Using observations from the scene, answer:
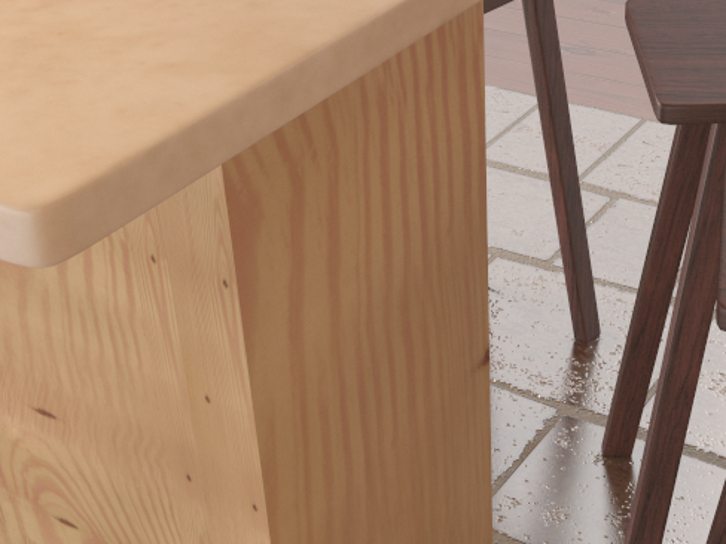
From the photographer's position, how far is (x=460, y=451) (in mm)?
2035

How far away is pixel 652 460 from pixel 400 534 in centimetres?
41

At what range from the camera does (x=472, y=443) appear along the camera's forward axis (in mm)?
2064

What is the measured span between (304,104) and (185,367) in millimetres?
766

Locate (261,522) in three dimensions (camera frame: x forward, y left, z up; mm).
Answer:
(1633, 125, -308)

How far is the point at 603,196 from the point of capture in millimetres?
3236

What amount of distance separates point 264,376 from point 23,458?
55 cm

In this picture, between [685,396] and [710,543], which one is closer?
[710,543]

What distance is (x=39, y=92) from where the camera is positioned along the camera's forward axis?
82 cm

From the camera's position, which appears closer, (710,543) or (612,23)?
(710,543)

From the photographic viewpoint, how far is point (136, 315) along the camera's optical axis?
5.19 ft

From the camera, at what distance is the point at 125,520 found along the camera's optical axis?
182cm

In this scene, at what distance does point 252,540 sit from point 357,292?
0.34m

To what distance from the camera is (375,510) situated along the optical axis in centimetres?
185

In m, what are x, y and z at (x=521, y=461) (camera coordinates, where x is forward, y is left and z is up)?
(2.42, -0.29, -0.35)

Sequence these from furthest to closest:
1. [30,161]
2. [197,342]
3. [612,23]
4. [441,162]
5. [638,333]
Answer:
[612,23]
[638,333]
[441,162]
[197,342]
[30,161]

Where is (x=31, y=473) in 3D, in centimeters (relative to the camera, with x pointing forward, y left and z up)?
(192, 48, -29)

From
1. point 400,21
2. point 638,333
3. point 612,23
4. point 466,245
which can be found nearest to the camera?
point 400,21

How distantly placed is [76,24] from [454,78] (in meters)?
0.86

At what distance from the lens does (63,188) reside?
711mm

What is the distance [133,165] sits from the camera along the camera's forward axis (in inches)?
29.2

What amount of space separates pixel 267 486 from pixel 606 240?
1.64 metres

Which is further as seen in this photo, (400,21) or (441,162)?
(441,162)
